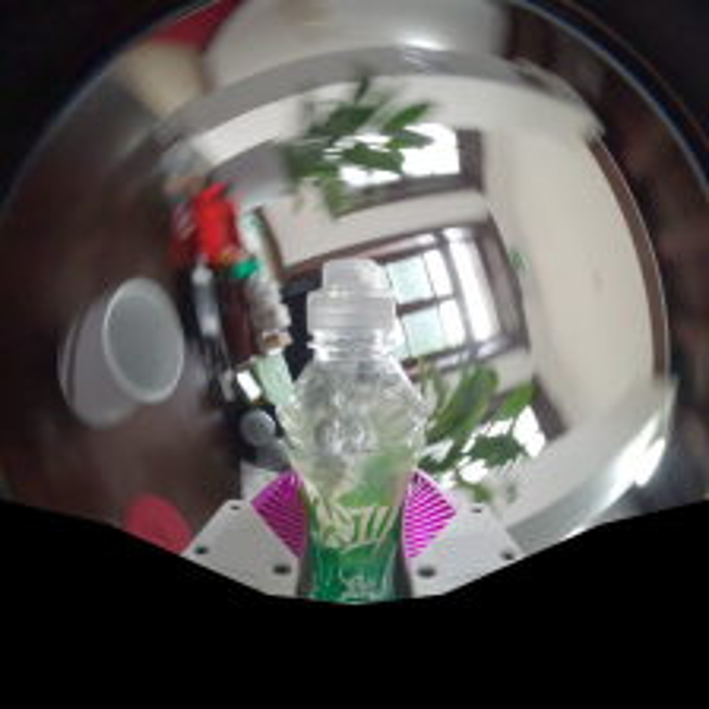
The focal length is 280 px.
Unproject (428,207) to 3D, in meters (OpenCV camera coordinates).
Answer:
(0.917, -1.842, 3.065)

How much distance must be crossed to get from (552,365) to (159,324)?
3776mm

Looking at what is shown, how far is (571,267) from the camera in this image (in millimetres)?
2120

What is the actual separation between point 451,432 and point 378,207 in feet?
10.558

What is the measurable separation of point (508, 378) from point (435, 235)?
201.9 centimetres

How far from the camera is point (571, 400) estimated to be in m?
2.546

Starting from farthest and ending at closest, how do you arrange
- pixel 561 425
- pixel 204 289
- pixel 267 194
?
pixel 561 425 → pixel 267 194 → pixel 204 289

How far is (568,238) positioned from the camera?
2010mm

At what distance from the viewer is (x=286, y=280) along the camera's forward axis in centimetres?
325.5

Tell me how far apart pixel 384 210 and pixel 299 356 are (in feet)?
9.361

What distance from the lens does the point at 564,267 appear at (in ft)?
7.301

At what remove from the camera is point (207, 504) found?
25.6 cm

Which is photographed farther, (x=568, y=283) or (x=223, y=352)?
(x=568, y=283)

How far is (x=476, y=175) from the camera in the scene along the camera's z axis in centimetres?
289.2

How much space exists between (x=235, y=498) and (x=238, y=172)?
61.1 centimetres

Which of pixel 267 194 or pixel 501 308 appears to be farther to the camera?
pixel 501 308

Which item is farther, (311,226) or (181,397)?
(311,226)

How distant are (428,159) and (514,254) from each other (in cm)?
162.6

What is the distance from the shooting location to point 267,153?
442 mm

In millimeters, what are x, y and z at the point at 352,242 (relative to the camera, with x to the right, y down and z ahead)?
(-41, -1343, 3166)

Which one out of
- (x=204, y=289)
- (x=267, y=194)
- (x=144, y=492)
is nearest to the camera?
(x=144, y=492)

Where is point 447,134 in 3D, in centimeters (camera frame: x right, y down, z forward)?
(113.1, -269.9, 244.0)

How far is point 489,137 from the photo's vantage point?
231.2cm
